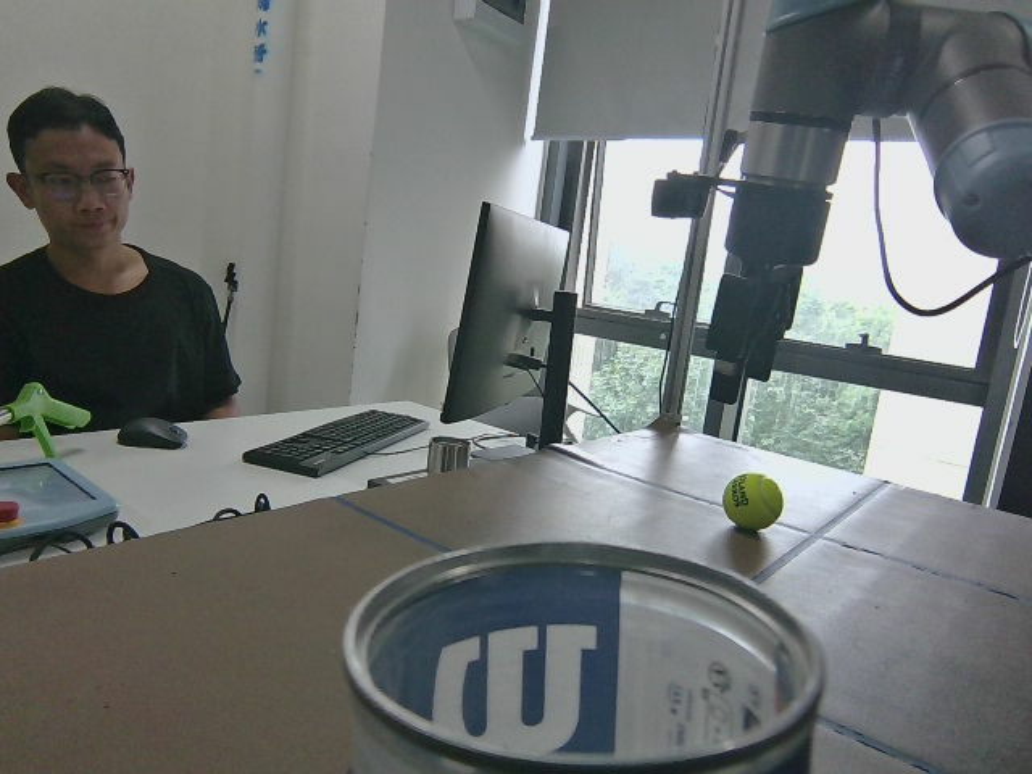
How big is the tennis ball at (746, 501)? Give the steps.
Actual span ≈ 6.6 cm
Endpoints: (723, 501), (782, 501)
Apparent span = 782 - 723 = 59 px
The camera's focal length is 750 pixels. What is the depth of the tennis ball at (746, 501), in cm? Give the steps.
Distance from the camera = focal length · actual span / apparent span = 750 · 6.6 / 59 = 83.9 cm
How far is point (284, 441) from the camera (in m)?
1.324
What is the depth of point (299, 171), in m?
2.545
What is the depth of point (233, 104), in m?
2.515
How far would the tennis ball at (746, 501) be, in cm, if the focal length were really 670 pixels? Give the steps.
Distance from the camera = focal length · actual span / apparent span = 670 · 6.6 / 59 = 74.9 cm
